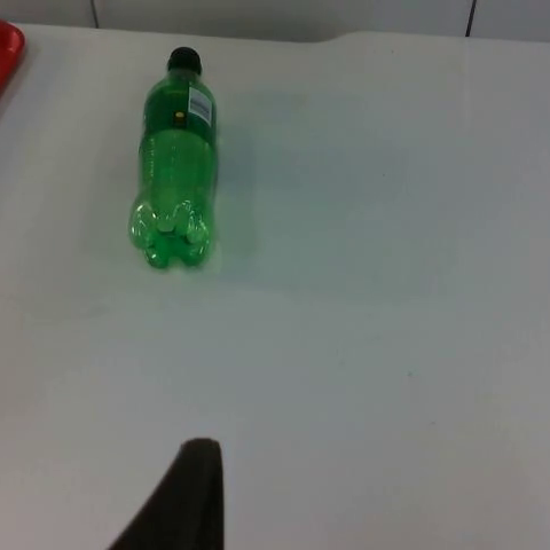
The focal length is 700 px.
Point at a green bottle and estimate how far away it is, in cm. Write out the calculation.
Location: (171, 218)
Endpoints: (139, 156), (216, 160)
Span in pixels = √((216 − 139)² + (160 − 156)²) = 77 px
Physical span ≈ 5.9 cm
Depth = focal length × physical span ÷ span in pixels = 700 × 5.9 ÷ 77 = 53.6 cm
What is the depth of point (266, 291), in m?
0.504
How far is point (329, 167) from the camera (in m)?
0.592
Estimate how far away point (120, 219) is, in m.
0.558
